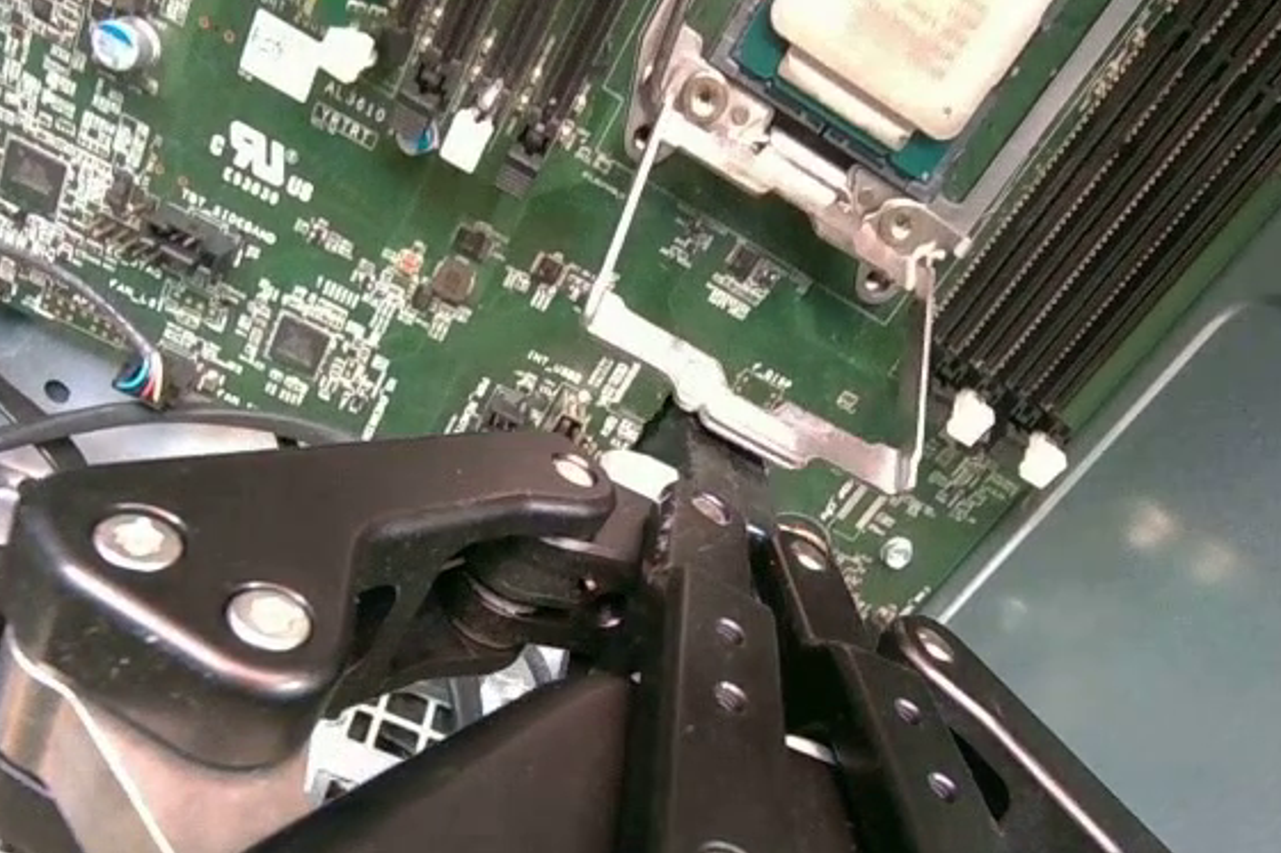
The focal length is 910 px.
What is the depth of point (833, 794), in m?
0.087
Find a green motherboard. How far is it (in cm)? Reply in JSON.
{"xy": [371, 289], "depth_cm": 19.0}
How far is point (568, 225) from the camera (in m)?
0.184
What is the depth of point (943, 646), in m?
0.120
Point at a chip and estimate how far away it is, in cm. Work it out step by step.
Pixel: (300, 346)
Opposite edges: (274, 334), (323, 358)
Size in pixels = sqrt((323 - 274)^2 + (358 - 334)^2) = 55 px
Physical size: about 1.1 cm
Distance from the camera = focal length * physical size / size in pixels = 910 * 1.1 / 55 = 18.2 cm
